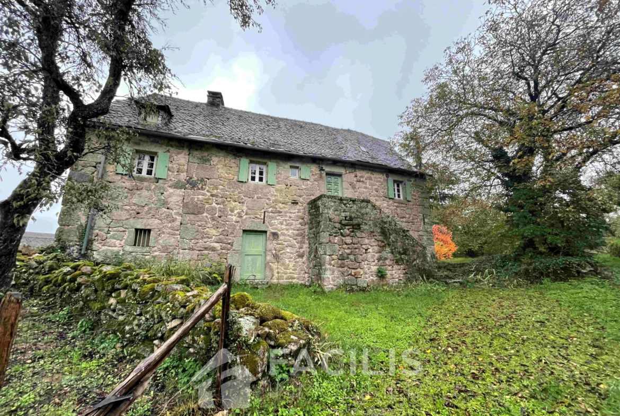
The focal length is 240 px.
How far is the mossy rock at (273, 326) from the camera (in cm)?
304.3
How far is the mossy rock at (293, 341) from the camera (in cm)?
291.0
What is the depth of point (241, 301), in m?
3.26
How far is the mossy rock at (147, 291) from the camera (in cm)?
357.0
